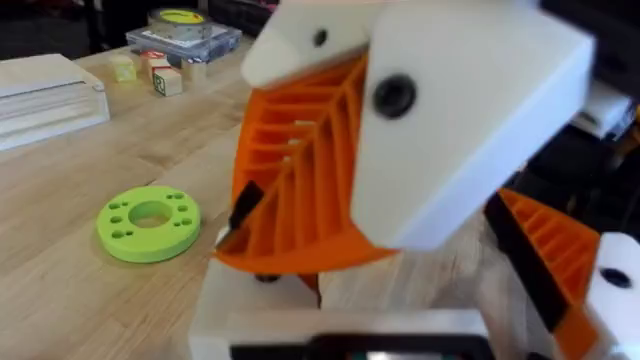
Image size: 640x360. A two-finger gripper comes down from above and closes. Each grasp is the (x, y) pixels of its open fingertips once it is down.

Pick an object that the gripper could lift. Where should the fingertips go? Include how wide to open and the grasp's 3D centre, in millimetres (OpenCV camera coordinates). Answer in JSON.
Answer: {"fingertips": [[83, 243], [153, 223]], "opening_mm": 59, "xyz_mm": [-182, 46, 336]}

